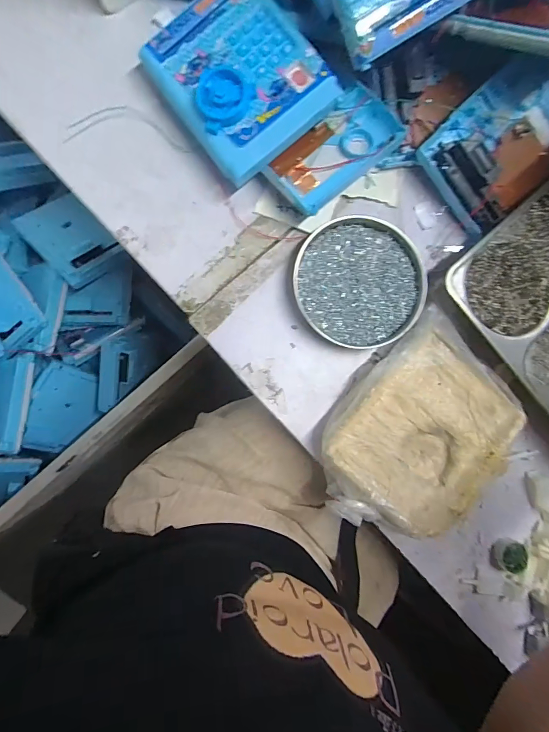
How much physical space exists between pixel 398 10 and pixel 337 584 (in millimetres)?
570

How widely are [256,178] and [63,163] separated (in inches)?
7.67

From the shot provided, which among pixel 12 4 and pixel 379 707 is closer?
pixel 379 707

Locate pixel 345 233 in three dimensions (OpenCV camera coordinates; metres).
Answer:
(0.077, -0.143, 0.401)

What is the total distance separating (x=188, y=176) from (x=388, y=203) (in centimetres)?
22.1

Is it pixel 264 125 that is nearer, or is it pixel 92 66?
pixel 264 125

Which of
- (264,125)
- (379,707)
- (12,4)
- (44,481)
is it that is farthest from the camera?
(44,481)

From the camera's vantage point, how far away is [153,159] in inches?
15.38

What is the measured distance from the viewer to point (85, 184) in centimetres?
37.8

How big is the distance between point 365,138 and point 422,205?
0.10 meters

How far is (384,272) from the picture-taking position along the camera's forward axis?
1.330 ft

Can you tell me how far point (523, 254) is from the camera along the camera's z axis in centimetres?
38.7

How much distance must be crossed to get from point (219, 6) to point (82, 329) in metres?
0.57

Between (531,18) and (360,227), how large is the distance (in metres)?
0.23

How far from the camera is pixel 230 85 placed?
1.116 feet

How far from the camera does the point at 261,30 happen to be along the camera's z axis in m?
0.35

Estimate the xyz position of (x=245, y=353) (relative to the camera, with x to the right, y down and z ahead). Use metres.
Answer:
(-0.030, -0.014, 0.395)

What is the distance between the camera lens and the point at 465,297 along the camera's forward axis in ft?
1.26

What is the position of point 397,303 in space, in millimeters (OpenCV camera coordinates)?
(134, -68, 405)

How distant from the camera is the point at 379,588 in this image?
461 millimetres

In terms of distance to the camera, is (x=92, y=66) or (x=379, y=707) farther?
(x=92, y=66)

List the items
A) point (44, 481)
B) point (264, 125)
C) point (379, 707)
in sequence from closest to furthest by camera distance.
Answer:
point (379, 707), point (264, 125), point (44, 481)

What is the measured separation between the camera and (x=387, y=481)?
37.8 cm
